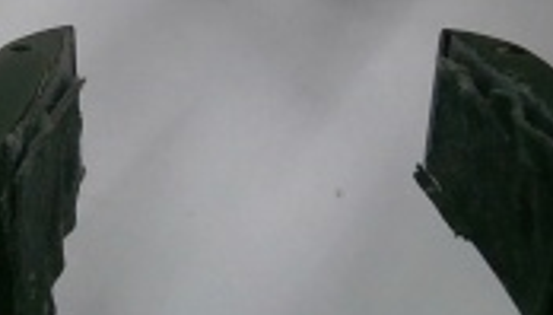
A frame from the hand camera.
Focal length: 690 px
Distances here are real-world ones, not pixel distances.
measured distance pixel <398, 224> to pixel <14, 17>: 10.4 cm
pixel <373, 275> z distance from camera: 16.6 cm
depth difference (pixel <344, 42> farther than pixel <163, 205>): 3.2 cm
viewer distance to pixel <14, 17>: 15.5 cm
pixel <297, 202> / pixel <344, 42> distance: 4.8 cm
depth of pixel <500, 275>: 9.4 cm
